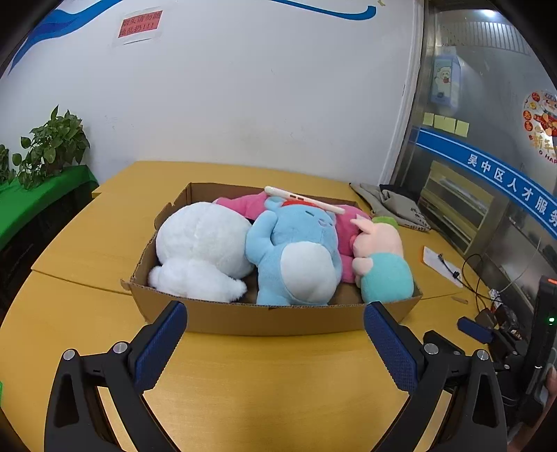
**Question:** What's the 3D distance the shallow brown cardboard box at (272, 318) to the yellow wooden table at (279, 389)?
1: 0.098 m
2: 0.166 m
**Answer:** 1

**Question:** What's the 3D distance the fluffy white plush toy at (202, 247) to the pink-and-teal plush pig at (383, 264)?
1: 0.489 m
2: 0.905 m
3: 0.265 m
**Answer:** 3

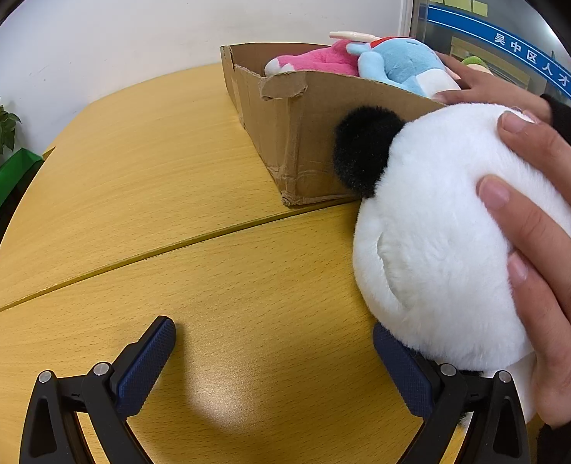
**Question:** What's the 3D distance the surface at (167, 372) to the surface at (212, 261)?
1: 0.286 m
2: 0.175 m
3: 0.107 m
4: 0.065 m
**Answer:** 4

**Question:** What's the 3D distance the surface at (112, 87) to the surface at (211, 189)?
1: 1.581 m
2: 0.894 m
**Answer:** 2

